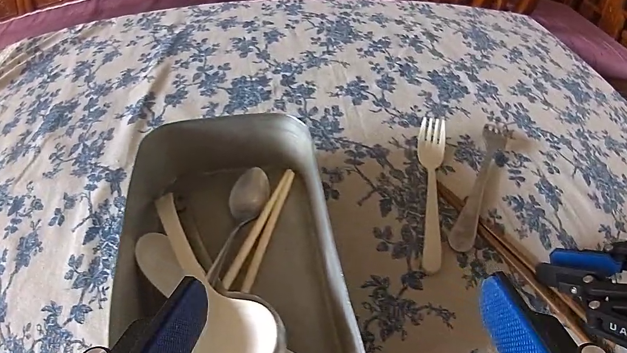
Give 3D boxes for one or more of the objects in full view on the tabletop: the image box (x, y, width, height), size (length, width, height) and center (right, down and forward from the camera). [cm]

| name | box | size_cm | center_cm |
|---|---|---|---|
| metal fork | [448, 124, 59, 128] | [16.3, 2.4, 1.6] | [14.4, 0.0, 29.9] |

